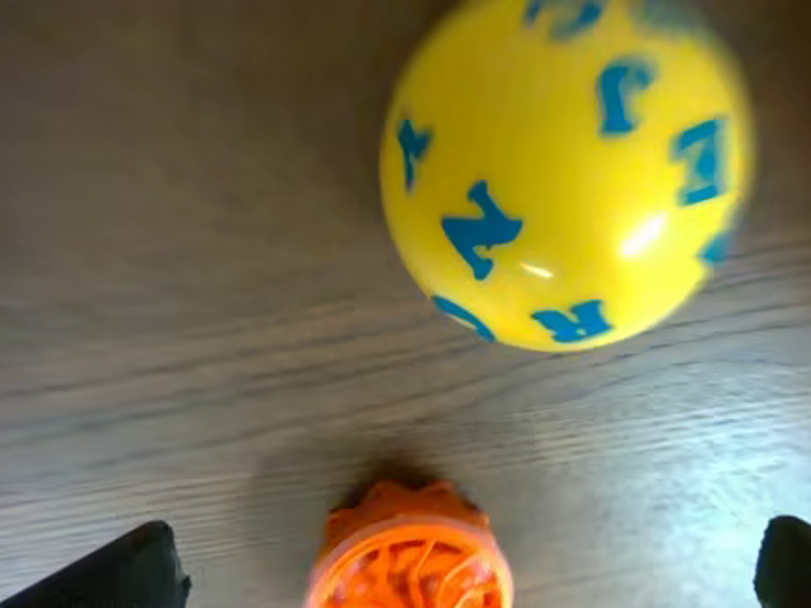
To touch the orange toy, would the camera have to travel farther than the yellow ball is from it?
yes
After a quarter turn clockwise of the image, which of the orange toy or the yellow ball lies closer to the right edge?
the yellow ball
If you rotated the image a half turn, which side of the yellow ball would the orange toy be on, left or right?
right
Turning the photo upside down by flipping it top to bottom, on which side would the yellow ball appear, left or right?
right
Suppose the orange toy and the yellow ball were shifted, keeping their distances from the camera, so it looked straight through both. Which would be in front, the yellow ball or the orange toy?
the yellow ball
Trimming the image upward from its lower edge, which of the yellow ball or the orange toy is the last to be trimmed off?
the yellow ball
